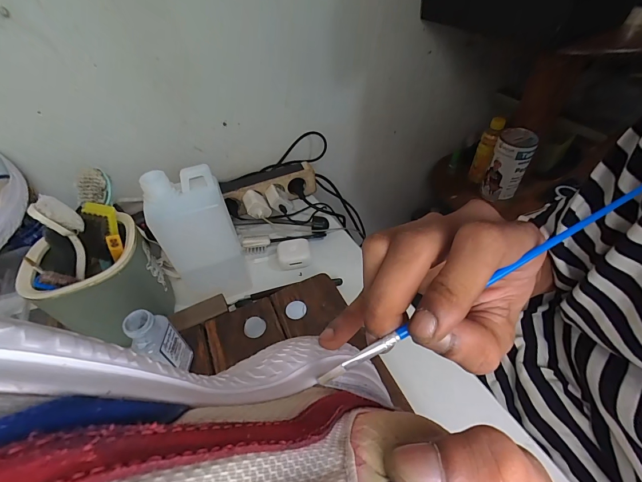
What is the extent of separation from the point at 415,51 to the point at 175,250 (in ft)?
2.315

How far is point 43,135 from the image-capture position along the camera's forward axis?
50.6 cm

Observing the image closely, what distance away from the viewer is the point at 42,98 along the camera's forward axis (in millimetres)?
482

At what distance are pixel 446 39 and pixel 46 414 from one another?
94.2cm

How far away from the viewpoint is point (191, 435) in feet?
0.243

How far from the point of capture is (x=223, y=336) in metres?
0.400

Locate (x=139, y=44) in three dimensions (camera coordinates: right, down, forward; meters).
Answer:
(-0.288, -0.312, 0.510)

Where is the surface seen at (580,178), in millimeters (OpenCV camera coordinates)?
(704, -168, 870)

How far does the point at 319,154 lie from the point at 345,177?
1.060 ft

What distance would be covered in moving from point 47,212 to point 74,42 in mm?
295

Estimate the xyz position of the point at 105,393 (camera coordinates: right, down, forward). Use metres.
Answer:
(-0.054, 0.038, 0.080)

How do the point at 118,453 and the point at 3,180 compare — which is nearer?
the point at 118,453

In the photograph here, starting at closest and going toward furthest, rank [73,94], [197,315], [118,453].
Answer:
[118,453]
[197,315]
[73,94]

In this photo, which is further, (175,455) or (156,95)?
(156,95)

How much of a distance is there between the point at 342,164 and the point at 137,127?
60.4 centimetres

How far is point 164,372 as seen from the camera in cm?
10.1

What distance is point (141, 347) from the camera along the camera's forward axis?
0.311 m

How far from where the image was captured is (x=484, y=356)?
0.451 feet

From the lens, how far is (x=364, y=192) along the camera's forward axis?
1.102 meters

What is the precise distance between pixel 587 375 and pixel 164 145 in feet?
2.304

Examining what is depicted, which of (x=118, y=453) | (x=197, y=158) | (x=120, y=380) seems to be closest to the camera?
(x=118, y=453)

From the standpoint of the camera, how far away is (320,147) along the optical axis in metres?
0.736

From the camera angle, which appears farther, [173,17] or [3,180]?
[173,17]
